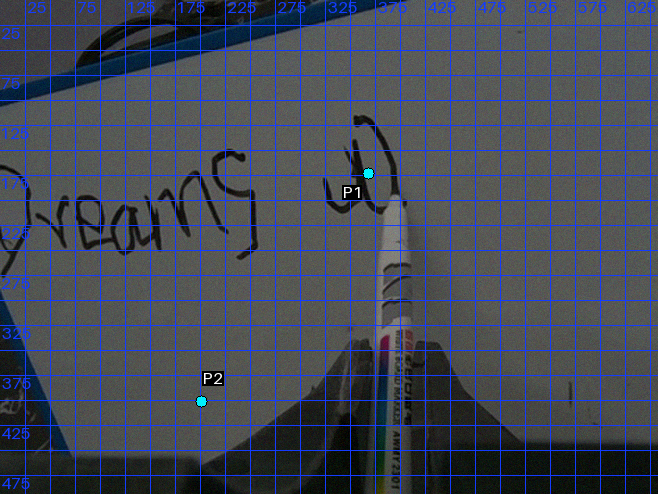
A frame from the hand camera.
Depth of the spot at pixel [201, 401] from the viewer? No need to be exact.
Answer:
11 in
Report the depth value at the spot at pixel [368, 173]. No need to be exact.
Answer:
8 in
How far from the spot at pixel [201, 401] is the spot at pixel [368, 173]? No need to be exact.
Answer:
5 in
